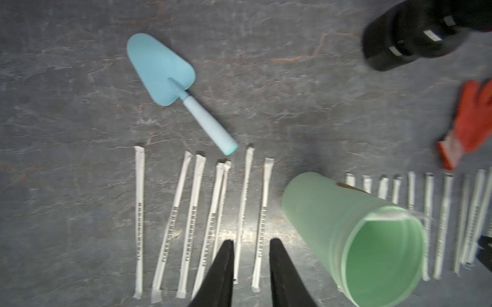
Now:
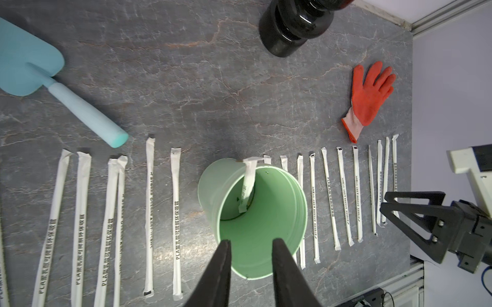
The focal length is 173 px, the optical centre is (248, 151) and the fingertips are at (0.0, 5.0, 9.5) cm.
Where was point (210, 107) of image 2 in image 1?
[303, 121]
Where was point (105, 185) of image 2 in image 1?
[212, 184]
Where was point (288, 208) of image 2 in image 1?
[393, 245]
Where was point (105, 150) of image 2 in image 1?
[214, 154]
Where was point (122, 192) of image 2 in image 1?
[224, 192]
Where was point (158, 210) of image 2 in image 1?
[249, 212]
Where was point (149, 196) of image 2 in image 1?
[244, 198]
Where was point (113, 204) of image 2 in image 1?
[217, 201]
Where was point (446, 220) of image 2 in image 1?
out of view
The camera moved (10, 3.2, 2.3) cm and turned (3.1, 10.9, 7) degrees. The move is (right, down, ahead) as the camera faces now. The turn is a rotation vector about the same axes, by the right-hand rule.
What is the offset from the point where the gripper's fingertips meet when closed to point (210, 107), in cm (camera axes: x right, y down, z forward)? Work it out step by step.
In image 1: (303, 121)
Lens distortion: small
Corrected for the turn = (303, 121) rotated by (-3.1, -10.9, -7) degrees = (265, 127)
Disparity in x = 265 - 210 = 55 px
Pixels from centre = 265 - 248 = 17 px
Depth = (focal length * move right - pixels from centre * move ahead) / disparity = (173 * 10 - 17 * 2.3) / 55 = (1730 - 39.1) / 55 = 1690.9 / 55 = 30.7 cm
Right of the camera: about -6.6 cm
Down from the camera: about -7.4 cm
Offset = (right, down, depth) - fingertips = (-6.6, -7.4, 30.7) - (0.0, 5.0, 9.5) = (-6.6, -12.4, 21.2) cm
Between the fingers? no
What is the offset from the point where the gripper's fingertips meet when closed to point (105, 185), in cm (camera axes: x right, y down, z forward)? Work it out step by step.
In image 1: (212, 184)
Lens distortion: small
Corrected for the turn = (212, 184) rotated by (-3.1, -10.9, -7) degrees = (180, 203)
Disparity in x = 180 - 105 = 75 px
Pixels from centre = 180 - 248 = -68 px
Depth = (focal length * move right - pixels from centre * move ahead) / disparity = (173 * 10 - (-68) * 2.3) / 75 = (1730 - (-156.4)) / 75 = 1886.4 / 75 = 25.2 cm
Right of the camera: about -20.8 cm
Down from the camera: about 4.6 cm
Offset = (right, down, depth) - fingertips = (-20.8, 4.6, 25.2) - (0.0, 5.0, 9.5) = (-20.8, -0.4, 15.7) cm
Between the fingers? no
